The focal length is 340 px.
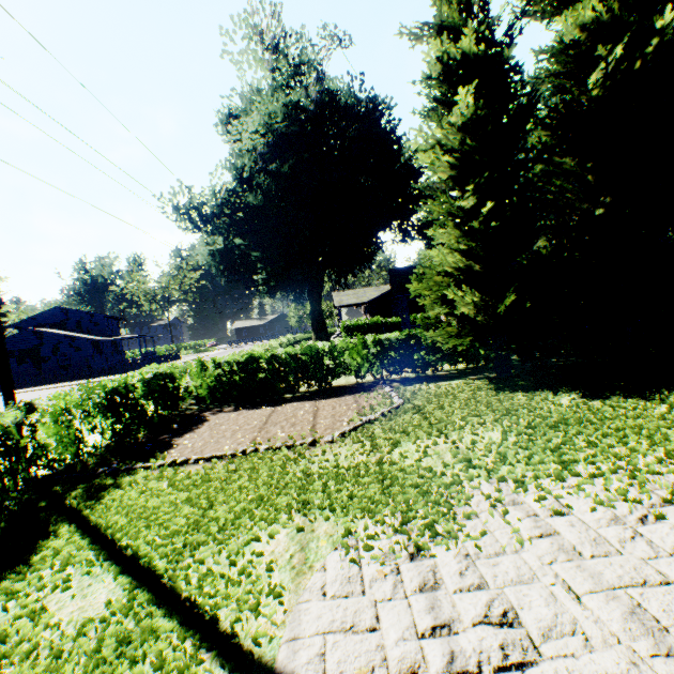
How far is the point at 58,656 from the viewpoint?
2.98 m

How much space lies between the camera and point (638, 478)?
4343mm

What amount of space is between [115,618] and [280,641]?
1697 mm

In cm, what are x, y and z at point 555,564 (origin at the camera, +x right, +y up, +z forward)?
(208, -216, 324)

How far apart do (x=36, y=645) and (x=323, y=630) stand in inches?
105

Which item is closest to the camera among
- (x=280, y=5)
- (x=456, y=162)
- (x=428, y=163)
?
(x=456, y=162)

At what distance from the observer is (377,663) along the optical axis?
2.54 m

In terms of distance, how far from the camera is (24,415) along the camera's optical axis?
652 centimetres

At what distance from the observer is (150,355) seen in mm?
55513

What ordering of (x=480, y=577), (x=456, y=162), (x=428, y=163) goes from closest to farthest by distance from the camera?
(x=480, y=577) → (x=456, y=162) → (x=428, y=163)

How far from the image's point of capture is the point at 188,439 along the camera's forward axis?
30.0ft

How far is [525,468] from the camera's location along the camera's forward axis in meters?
4.99

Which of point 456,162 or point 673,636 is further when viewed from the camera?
point 456,162

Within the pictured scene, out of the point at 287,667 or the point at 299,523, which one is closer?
the point at 287,667

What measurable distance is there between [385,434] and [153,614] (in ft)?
16.1

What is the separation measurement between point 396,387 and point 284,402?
3.92 meters

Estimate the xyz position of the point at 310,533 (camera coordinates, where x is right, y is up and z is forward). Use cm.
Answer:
(-33, -246, 426)

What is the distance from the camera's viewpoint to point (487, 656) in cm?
249

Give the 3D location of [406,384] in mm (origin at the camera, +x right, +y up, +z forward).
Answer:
(2437, -1690, 12074)

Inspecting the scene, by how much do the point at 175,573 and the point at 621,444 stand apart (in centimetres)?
648

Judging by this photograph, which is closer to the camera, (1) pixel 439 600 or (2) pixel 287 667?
(2) pixel 287 667

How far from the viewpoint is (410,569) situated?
3.43 metres

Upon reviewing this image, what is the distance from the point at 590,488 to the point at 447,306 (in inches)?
303
